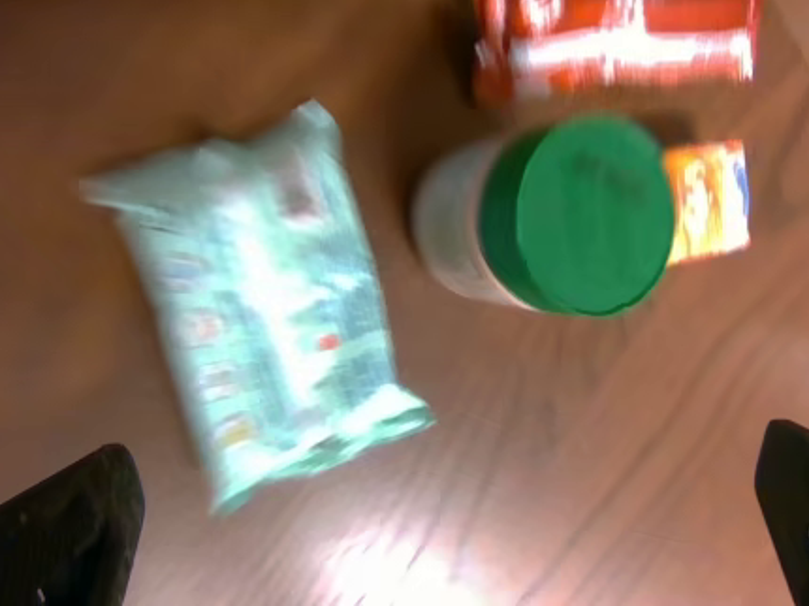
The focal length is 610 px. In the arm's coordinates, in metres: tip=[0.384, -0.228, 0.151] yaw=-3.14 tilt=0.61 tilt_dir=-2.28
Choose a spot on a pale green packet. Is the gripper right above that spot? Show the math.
Pale green packet: at (264, 324)
Going straight down, the gripper lands at: (274, 362)
Error right in the picture ≈ -0.004 m
Error up in the picture ≈ 0.014 m
Picture right, in the arm's axes = (cos(yaw), sin(yaw)) = (cos(-3.14), sin(-3.14)) = (-1.000, -0.002)
Picture up, in the arm's axes = (-sin(yaw), cos(yaw)) = (0.002, -1.000)
Move = error right * picture right + error up * picture up = -0.004 * (-1.000, -0.002) + 0.014 * (0.002, -1.000) = (0.004, -0.014) m
New position = tip + move = (0.384, -0.228) + (0.004, -0.014) = (0.388, -0.242) m
Length of the move = sqrt(0.004^2 + (-0.014)^2) = 0.015 m
Lined up (within 0.02 m)? 0.015 < 0.02, so yes
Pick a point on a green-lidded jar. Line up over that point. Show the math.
Green-lidded jar: at (574, 219)
Going straight down, the gripper lands at: (274, 362)
Error right in the picture ≈ 0.083 m
Error up in the picture ≈ 0.052 m
Picture right, in the arm's axes = (cos(yaw), sin(yaw)) = (cos(-3.14), sin(-3.14)) = (-1.000, -0.002)
Picture up, in the arm's axes = (-sin(yaw), cos(yaw)) = (0.002, -1.000)
Move = error right * picture right + error up * picture up = 0.083 * (-1.000, -0.002) + 0.052 * (0.002, -1.000) = (-0.083, -0.052) m
New position = tip + move = (0.384, -0.228) + (-0.083, -0.052) = (0.301, -0.280) m
Length of the move = sqrt((-0.083)^2 + (-0.052)^2) = 0.098 m
Lined up already (within 0.02 m)? 0.098 >= 0.02, so no
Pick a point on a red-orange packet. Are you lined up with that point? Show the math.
Red-orange packet: at (614, 32)
Going straight down, the gripper lands at: (274, 362)
Error right in the picture ≈ 0.146 m
Error up in the picture ≈ 0.145 m
Picture right, in the arm's axes = (cos(yaw), sin(yaw)) = (cos(-3.14), sin(-3.14)) = (-1.000, -0.002)
Picture up, in the arm's axes = (-sin(yaw), cos(yaw)) = (0.002, -1.000)
Move = error right * picture right + error up * picture up = 0.146 * (-1.000, -0.002) + 0.145 * (0.002, -1.000) = (-0.146, -0.145) m
New position = tip + move = (0.384, -0.228) + (-0.146, -0.145) = (0.238, -0.373) m
Length of the move = sqrt((-0.146)^2 + (-0.145)^2) = 0.206 m
Lined up (within 0.02 m)? 0.206 >= 0.02, so no
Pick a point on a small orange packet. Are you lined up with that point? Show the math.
Small orange packet: at (708, 196)
Going straight down, the gripper lands at: (274, 362)
Error right in the picture ≈ 0.202 m
Error up in the picture ≈ 0.073 m
Picture right, in the arm's axes = (cos(yaw), sin(yaw)) = (cos(-3.14), sin(-3.14)) = (-1.000, -0.002)
Picture up, in the arm's axes = (-sin(yaw), cos(yaw)) = (0.002, -1.000)
Move = error right * picture right + error up * picture up = 0.202 * (-1.000, -0.002) + 0.073 * (0.002, -1.000) = (-0.202, -0.073) m
New position = tip + move = (0.384, -0.228) + (-0.202, -0.073) = (0.182, -0.301) m
Length of the move = sqrt((-0.202)^2 + (-0.073)^2) = 0.215 m
Lined up (within 0.02 m)? 0.215 >= 0.02, so no
